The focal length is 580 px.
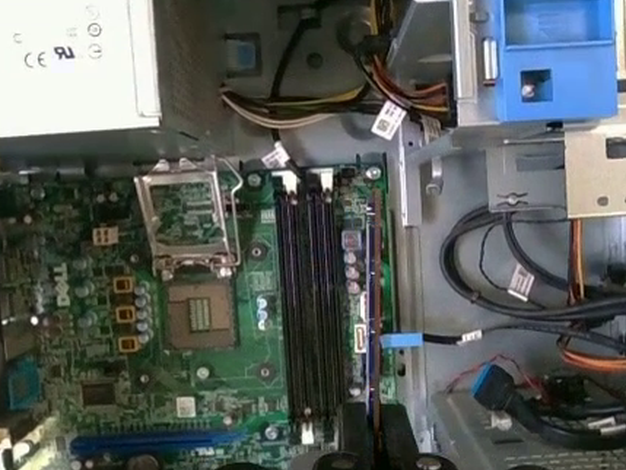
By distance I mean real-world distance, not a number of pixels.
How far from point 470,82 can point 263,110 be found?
168 mm

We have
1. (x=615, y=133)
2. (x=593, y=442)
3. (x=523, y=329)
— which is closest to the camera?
(x=615, y=133)

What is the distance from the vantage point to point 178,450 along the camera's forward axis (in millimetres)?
362

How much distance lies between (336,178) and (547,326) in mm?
155

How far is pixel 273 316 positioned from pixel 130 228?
10.2 centimetres

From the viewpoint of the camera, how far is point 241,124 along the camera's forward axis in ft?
1.176

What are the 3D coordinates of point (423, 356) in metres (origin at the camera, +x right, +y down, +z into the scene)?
(0.072, 0.079, 0.370)

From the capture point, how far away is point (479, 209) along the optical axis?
1.161 ft

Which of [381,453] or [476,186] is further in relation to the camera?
[476,186]

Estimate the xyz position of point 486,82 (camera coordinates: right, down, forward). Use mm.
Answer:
(61, -53, 200)

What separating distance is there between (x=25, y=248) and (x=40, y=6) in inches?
7.59

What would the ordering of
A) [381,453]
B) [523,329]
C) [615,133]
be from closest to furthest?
1. [381,453]
2. [615,133]
3. [523,329]

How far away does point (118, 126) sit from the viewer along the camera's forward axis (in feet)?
0.684

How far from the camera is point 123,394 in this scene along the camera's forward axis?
14.25 inches

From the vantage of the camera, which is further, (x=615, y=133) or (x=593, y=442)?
(x=593, y=442)

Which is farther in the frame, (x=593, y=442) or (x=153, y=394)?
(x=153, y=394)

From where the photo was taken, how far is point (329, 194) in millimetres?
341

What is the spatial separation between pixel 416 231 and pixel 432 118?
0.249 feet

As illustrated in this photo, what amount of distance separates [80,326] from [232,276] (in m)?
0.096

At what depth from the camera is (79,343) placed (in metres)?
0.361

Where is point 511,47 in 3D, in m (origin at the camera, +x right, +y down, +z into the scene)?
(0.066, -0.062, 0.189)

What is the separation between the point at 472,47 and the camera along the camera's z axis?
199 millimetres

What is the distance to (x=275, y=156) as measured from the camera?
35.4 centimetres
